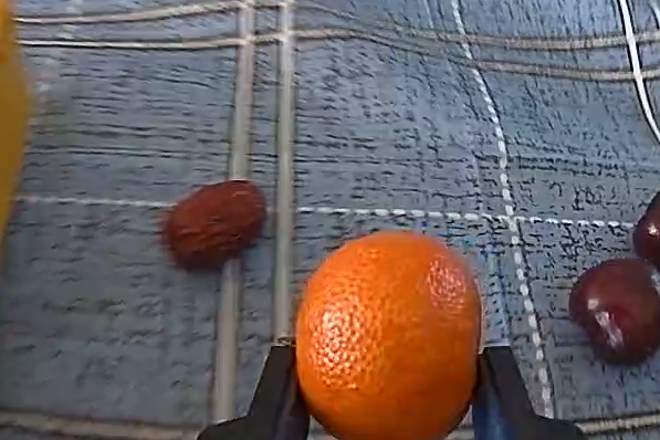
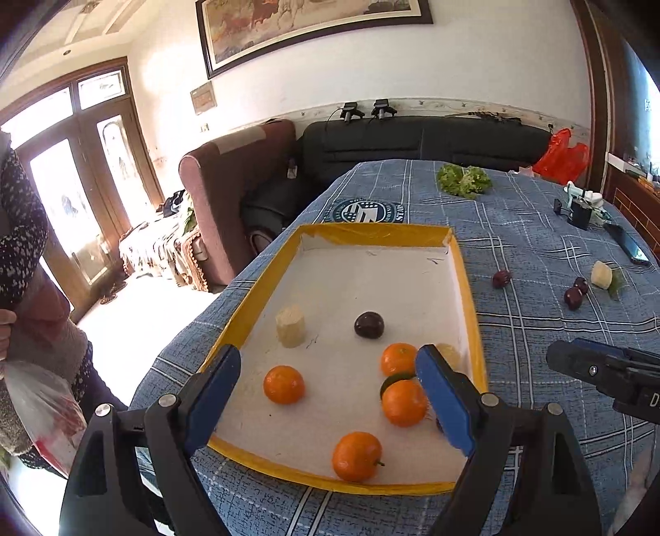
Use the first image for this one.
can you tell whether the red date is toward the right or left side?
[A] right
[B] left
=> B
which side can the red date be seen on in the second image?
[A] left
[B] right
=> B
